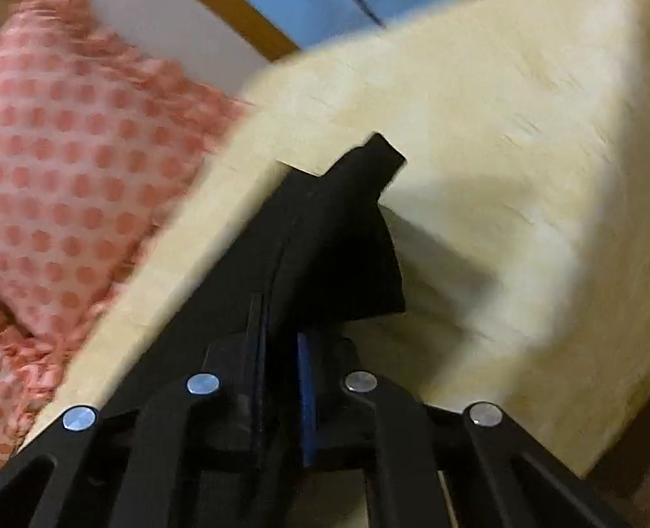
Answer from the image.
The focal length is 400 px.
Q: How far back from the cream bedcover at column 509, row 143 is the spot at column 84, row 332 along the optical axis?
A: Approximately 29.7 cm
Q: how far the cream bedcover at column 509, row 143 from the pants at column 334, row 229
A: Approximately 8.3 cm
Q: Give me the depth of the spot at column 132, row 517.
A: Approximately 4.5 cm
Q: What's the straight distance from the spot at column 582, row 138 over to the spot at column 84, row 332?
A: Approximately 52.6 cm
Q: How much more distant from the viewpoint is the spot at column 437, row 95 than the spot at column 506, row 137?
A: Approximately 4.7 cm
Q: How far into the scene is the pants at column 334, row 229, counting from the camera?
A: Approximately 12.1 cm
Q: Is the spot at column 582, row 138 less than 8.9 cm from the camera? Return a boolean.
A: False
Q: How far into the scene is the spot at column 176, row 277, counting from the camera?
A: Approximately 32.1 cm
